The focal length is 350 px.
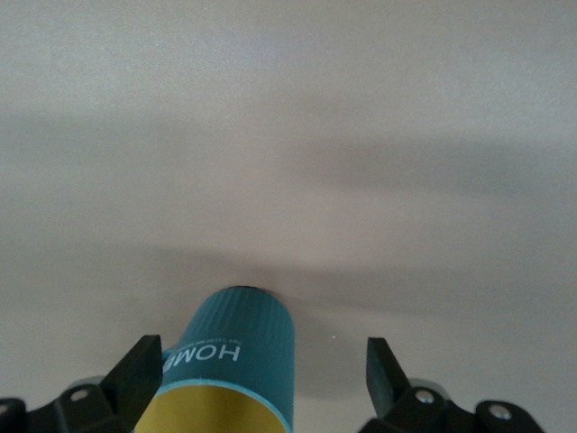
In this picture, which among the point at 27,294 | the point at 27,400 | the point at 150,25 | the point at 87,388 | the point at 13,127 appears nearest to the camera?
the point at 87,388

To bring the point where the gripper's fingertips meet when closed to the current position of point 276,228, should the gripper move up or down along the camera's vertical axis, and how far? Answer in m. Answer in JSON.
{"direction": "up", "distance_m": 0.052}

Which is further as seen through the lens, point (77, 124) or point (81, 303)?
point (81, 303)

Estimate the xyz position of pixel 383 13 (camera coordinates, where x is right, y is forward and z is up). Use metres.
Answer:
(0.053, 0.196, 0.115)

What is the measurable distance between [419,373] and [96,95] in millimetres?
302

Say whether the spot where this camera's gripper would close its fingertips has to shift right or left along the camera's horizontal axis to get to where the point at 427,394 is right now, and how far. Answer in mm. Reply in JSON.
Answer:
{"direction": "right", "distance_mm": 52}

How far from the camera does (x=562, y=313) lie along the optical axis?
24.9 centimetres

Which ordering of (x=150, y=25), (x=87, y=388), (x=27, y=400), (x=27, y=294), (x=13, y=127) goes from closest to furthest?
(x=87, y=388) < (x=150, y=25) < (x=13, y=127) < (x=27, y=294) < (x=27, y=400)

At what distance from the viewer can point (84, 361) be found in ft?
0.917

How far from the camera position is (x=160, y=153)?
0.225 metres

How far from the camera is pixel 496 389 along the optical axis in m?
0.271

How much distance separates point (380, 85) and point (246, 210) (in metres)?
0.115

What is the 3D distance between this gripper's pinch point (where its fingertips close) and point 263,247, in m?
0.089

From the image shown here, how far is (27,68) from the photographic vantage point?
0.697 ft

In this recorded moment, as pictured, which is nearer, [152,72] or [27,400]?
[152,72]

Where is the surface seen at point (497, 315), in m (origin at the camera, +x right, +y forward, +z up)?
(0.150, 0.251, -0.071)

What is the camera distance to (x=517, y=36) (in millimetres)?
197

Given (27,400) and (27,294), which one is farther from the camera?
(27,400)

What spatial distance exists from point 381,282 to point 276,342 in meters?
0.086

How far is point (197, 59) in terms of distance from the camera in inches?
8.16

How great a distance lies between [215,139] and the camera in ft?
0.725

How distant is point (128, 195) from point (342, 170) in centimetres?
14.4

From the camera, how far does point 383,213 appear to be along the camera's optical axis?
0.231 m

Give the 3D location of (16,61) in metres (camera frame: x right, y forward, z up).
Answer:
(-0.168, 0.212, 0.095)

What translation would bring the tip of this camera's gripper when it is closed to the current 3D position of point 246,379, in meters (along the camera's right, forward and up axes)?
(-0.011, 0.007, -0.020)

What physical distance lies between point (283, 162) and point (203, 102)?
0.062 meters

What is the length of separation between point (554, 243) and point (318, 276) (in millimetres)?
161
